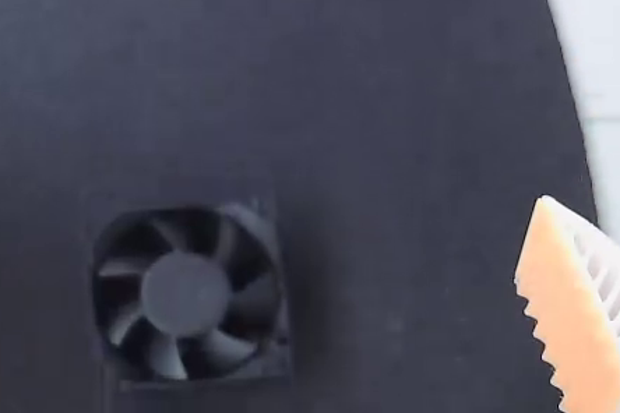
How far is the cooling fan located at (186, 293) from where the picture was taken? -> 35.9 cm
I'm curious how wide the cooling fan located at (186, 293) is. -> 9.0 cm
